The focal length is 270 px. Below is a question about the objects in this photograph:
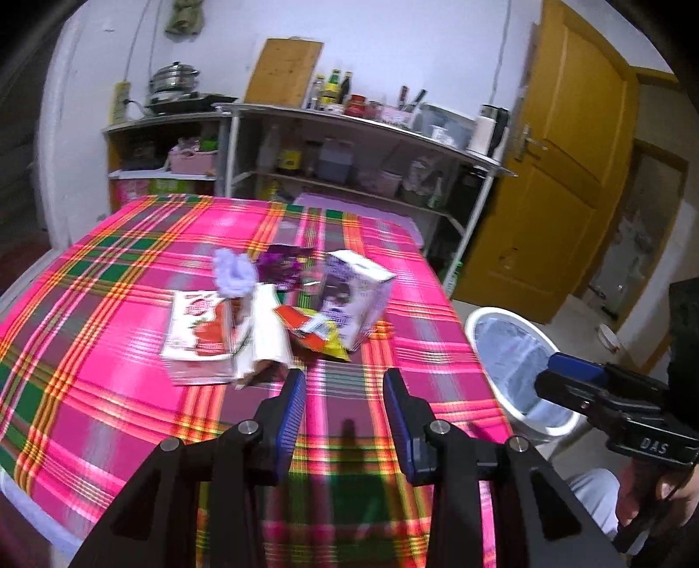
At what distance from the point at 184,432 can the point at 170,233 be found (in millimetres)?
312

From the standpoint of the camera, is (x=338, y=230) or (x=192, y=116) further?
(x=192, y=116)

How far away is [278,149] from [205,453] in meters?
1.314

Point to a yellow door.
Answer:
(564, 166)

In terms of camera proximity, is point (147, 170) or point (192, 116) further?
point (147, 170)

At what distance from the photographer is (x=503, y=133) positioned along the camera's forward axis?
69.4cm

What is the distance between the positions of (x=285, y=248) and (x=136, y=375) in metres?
0.182

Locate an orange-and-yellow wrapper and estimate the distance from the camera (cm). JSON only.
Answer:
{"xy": [314, 337], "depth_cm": 19.5}

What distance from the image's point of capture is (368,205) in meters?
1.239

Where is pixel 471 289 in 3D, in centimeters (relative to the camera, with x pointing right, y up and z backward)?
(64.7, 8.5, -129.1)

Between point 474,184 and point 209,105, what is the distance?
1.287m

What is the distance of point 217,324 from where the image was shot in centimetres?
18.3

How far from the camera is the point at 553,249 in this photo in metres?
1.112

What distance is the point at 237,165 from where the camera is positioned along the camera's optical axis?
958 millimetres

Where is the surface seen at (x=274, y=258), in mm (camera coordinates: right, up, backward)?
(-69, 46, -248)

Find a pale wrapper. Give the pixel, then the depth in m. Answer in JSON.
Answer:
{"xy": [268, 326], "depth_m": 0.185}

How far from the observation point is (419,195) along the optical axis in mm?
1184

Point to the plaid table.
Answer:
[109, 280]

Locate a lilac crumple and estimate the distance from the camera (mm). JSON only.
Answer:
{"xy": [234, 273], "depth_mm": 193}

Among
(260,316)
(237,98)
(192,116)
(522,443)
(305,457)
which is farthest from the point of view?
(237,98)

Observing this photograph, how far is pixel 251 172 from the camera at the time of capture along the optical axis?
111.0cm

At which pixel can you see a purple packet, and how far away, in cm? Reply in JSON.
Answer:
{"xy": [283, 267], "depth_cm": 26.4}

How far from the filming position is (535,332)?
400mm
